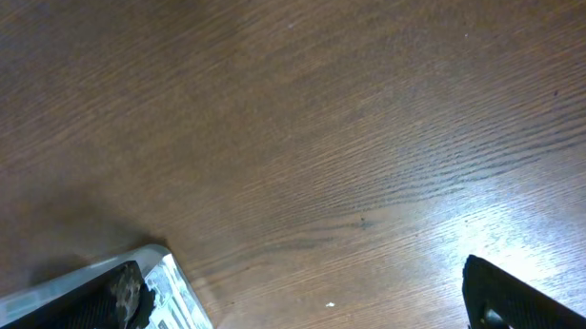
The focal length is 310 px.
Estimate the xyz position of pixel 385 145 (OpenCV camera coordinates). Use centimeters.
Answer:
(7.2, -1.5, 24.2)

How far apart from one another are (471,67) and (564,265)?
0.18 metres

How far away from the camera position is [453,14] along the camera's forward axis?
216mm

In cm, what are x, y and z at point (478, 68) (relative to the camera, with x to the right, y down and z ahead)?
(13.4, -6.9, 22.3)

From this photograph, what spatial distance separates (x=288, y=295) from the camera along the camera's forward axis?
11.10 inches

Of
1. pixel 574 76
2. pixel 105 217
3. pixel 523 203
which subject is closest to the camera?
pixel 574 76

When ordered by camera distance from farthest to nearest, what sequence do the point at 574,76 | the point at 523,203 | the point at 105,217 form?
the point at 105,217 > the point at 523,203 > the point at 574,76

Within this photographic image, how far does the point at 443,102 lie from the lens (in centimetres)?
23.0

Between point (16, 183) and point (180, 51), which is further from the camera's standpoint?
point (16, 183)

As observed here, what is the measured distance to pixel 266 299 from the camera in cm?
28.6

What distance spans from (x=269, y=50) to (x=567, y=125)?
22.7 cm

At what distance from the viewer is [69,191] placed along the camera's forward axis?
27.6 cm

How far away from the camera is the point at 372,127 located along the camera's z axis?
0.786 ft

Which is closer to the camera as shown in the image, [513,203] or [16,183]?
[513,203]

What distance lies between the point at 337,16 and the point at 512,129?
15.5cm

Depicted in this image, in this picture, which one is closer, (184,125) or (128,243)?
(184,125)

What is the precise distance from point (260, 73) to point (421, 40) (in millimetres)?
120

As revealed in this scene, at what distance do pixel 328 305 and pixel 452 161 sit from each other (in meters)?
0.17

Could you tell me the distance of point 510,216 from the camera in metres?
0.25

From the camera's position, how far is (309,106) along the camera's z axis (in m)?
0.24

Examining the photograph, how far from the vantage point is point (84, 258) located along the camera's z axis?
29.2 centimetres

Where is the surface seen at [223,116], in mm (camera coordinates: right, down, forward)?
(-56, -39, 248)

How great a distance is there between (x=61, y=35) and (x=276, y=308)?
0.30 m
